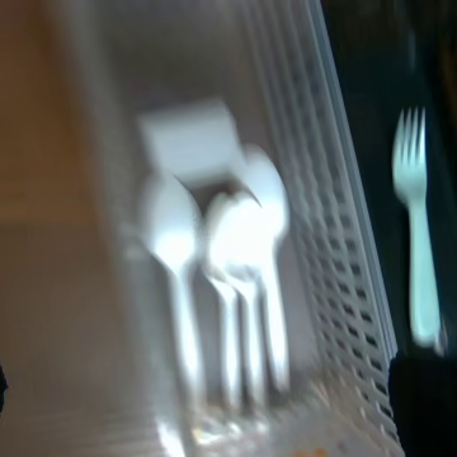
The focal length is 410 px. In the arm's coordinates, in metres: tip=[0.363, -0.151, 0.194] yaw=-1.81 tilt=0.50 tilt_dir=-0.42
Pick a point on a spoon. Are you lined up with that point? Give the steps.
Spoon: pixel (169, 224)
Spot straight below the gripper: (160, 284)
Gap right in the picture ≈ 0.005 m
Gap up in the picture ≈ 0.043 m
Picture right, in the arm's axes = (cos(yaw), sin(yaw)) = (cos(-1.81), sin(-1.81)) = (-0.237, -0.972)
Picture up, in the arm's axes = (-sin(yaw), cos(yaw)) = (0.972, -0.237)
Move = gap right * picture right + gap up * picture up = 0.005 * (-0.237, -0.972) + 0.043 * (0.972, -0.237) = (0.041, -0.015) m
New position = tip + move = (0.363, -0.151) + (0.041, -0.015) = (0.404, -0.166) m
Distance to move = sqrt(0.041^2 + (-0.015)^2) = 0.044 m
Lined up (within 0.02 m)? 0.044 >= 0.02, so no
